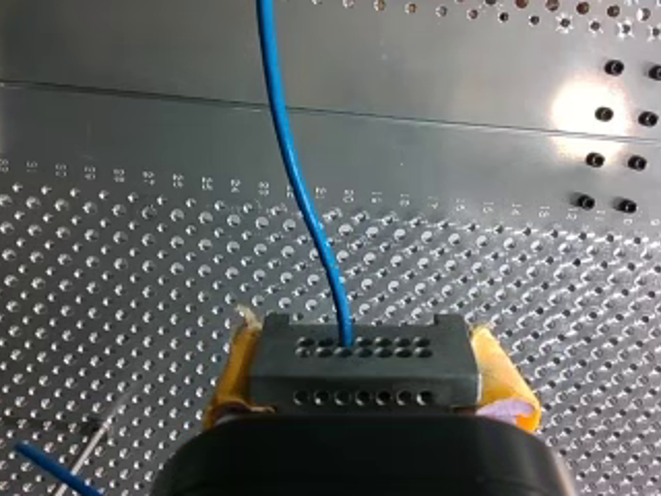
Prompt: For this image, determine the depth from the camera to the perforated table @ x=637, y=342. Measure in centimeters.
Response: about 47cm

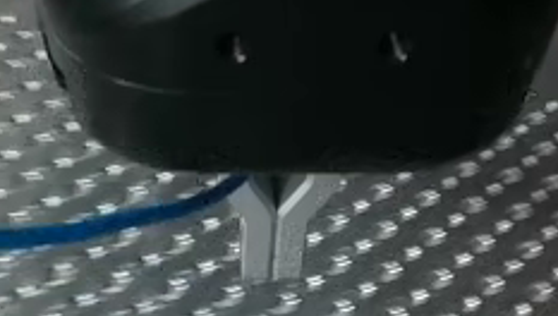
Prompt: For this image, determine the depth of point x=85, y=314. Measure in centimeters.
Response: about 23cm

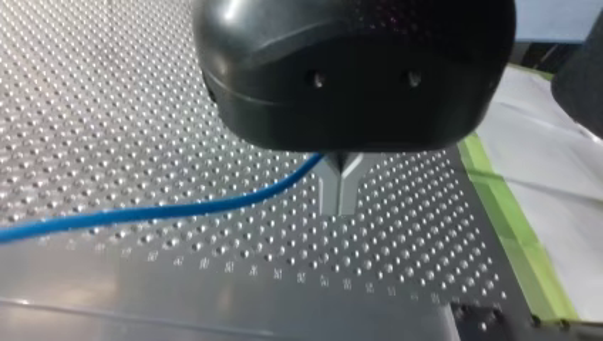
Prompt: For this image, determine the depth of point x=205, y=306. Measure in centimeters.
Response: about 32cm

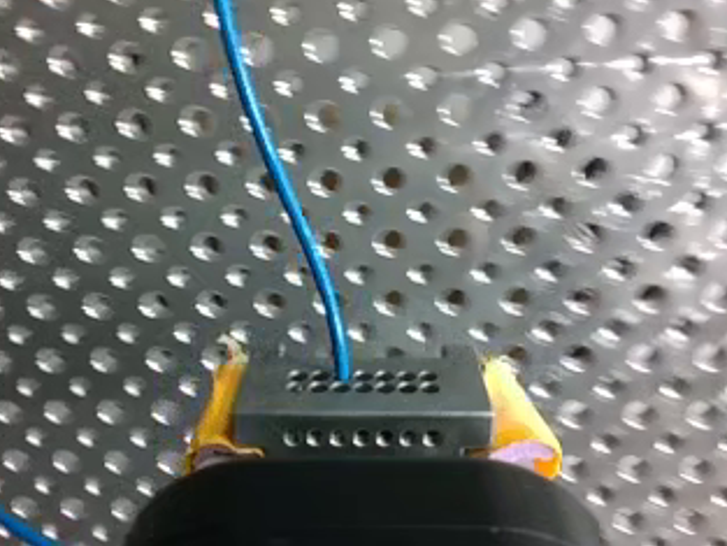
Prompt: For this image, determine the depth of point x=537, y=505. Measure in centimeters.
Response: about 8cm

